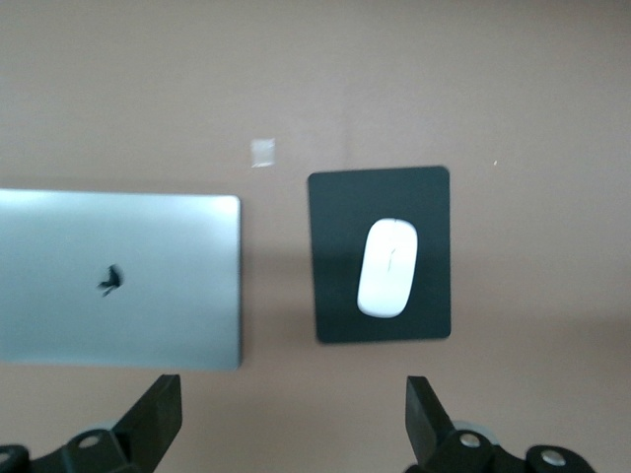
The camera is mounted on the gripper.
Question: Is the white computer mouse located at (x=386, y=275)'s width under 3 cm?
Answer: no

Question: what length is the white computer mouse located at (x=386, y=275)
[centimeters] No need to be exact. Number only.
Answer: 12

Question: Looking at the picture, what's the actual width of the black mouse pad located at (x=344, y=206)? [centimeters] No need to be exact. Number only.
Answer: 16

